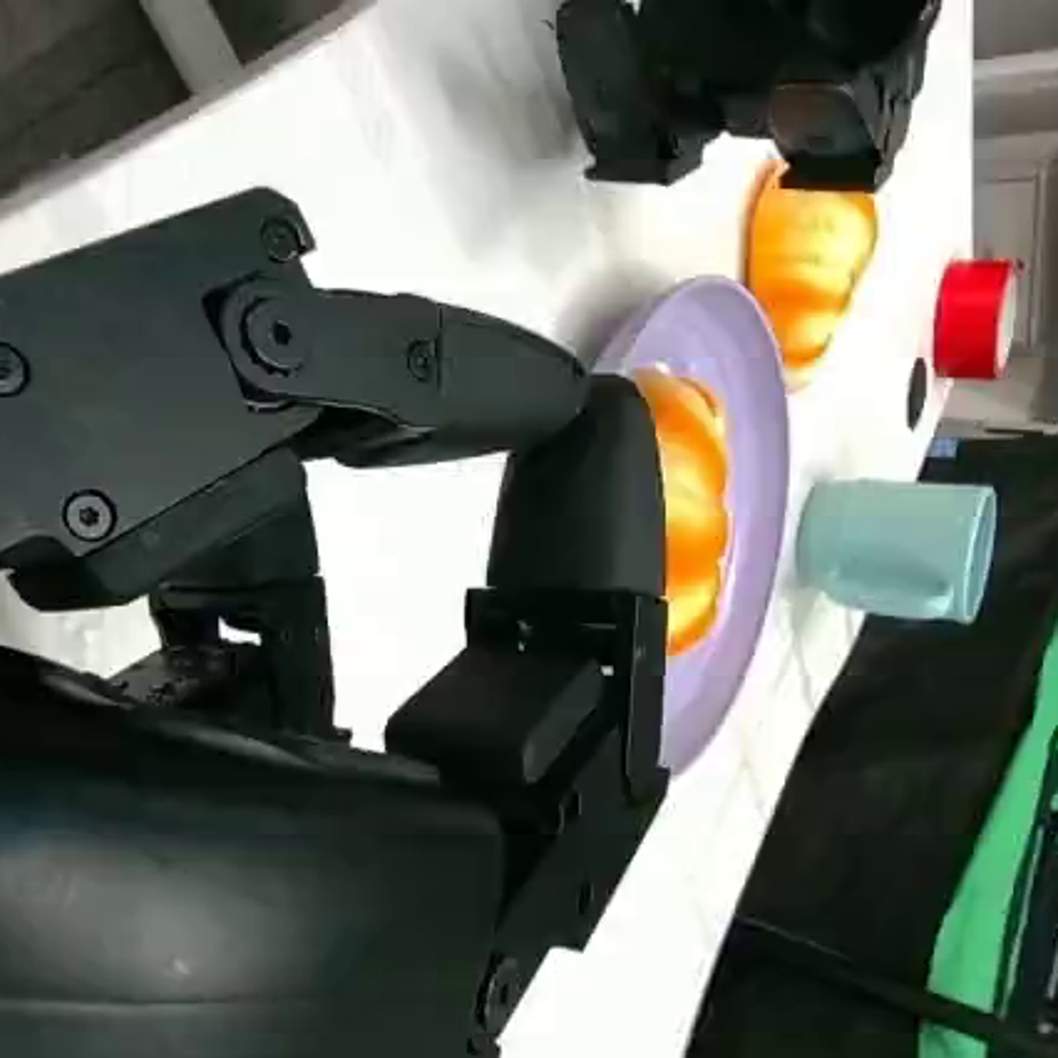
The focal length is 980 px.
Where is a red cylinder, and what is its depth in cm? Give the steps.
Position in the image: (977, 316)
Endpoints: (967, 382), (980, 258)
Size in the image = sqrt((980 - 967)**2 + (382 - 258)**2) = 125 px
Real size ~ 9.6 cm
Depth = focal length * real size / size in the image = 980 * 9.6 / 125 = 75.3 cm
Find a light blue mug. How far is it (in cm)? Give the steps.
Position in the image: (895, 555)
Endpoints: (889, 616), (900, 482)
Size in the image = sqrt((900 - 889)**2 + (616 - 482)**2) = 134 px
Real size ~ 7.8 cm
Depth = focal length * real size / size in the image = 980 * 7.8 / 134 = 57.0 cm
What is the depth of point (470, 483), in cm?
29.8
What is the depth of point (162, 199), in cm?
19.5
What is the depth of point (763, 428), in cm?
43.6
